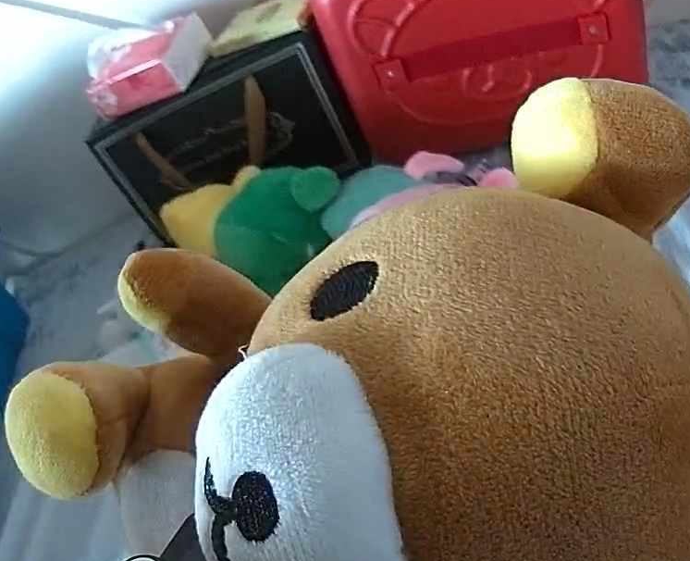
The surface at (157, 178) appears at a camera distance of 62 cm.
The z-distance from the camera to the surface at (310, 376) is 8 cm.
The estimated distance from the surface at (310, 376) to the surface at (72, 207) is 85 cm.
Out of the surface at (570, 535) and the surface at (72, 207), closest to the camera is the surface at (570, 535).
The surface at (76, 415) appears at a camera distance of 10 cm.
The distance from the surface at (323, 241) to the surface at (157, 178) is 25 cm.
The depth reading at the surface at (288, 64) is 53 cm.
